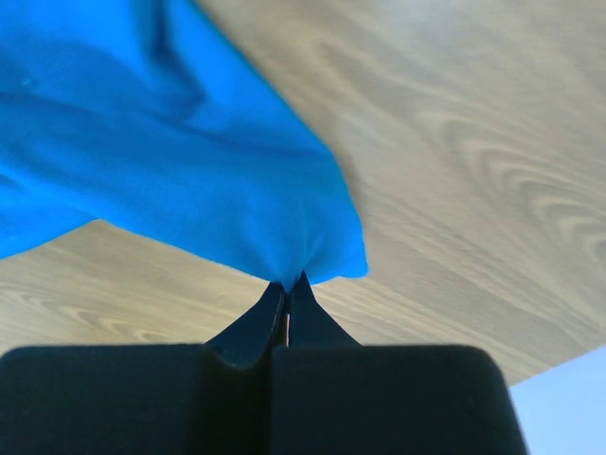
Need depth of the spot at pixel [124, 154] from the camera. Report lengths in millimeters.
150
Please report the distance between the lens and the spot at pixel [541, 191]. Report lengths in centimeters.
17.1
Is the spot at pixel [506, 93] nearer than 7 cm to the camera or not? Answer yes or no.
No
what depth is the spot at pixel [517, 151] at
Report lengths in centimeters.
15.7
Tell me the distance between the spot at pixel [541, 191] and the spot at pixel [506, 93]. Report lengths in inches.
2.2
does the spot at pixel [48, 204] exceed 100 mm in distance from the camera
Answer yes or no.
Yes
